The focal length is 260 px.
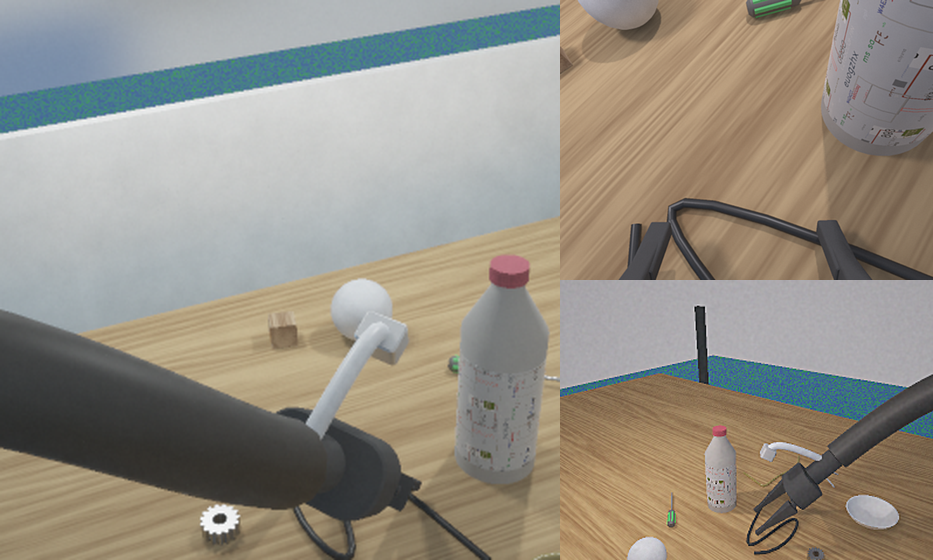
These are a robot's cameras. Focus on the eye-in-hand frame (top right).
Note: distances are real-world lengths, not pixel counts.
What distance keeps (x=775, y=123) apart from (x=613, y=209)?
0.121 m

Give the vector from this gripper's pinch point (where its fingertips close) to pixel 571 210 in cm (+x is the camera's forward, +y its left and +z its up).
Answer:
(4.0, 11.6, -0.2)

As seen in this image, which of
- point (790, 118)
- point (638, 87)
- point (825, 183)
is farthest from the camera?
point (638, 87)

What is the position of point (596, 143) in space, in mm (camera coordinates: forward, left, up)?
(195, 112, -2)

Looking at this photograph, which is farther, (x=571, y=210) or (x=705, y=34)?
(x=705, y=34)

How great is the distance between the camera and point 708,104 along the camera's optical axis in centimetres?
19.5

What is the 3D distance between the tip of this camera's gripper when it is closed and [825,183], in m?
0.057

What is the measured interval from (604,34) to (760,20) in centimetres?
14.9

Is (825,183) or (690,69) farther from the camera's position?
(690,69)

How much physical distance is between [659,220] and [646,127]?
70 mm

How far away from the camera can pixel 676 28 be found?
0.236 meters

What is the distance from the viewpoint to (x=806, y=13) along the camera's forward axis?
22.0cm

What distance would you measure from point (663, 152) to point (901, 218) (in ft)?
0.498

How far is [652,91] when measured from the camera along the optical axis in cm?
20.9

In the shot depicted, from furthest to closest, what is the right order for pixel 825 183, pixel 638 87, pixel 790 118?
1. pixel 638 87
2. pixel 790 118
3. pixel 825 183

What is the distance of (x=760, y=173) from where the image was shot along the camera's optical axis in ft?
0.543

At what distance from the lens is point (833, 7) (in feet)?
0.716

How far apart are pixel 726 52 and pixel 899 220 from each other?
6.65 inches

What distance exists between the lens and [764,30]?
0.219m

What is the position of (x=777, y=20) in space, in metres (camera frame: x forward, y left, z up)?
(0.221, -0.026, 0.101)

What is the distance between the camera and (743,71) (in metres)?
0.203

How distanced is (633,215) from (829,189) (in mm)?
123

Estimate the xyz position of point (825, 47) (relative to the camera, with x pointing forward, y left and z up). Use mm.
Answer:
(201, -61, 71)

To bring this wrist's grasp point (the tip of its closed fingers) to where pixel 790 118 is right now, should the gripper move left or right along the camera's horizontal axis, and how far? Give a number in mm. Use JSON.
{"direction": "right", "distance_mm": 32}

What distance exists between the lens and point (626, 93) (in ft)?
0.693

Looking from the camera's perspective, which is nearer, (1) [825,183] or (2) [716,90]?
(1) [825,183]
